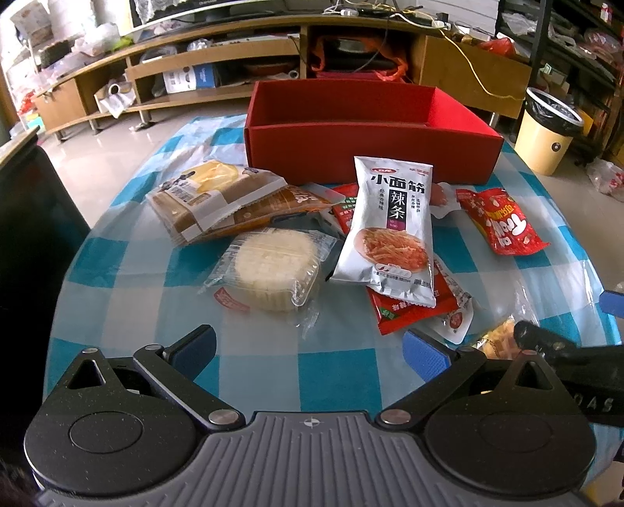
I'd like to know which is nearer the camera: pixel x=179, y=416 or pixel x=245, y=298.
pixel x=179, y=416

What's the depth to pixel x=445, y=87? I need it in millimeters.
791

Tell me the distance from the viewpoint to pixel x=552, y=277. I need it in millimeters.
228

distance from camera to pixel x=192, y=312? I need it in millimeters.
208

Work out whether pixel x=193, y=249 or pixel x=145, y=181 is the more distant one.
pixel x=145, y=181

distance pixel x=445, y=87 and pixel x=552, y=277
I need it in millimeters.
862

How far is pixel x=145, y=181 to pixel x=179, y=416? I need it in millimeters.
327

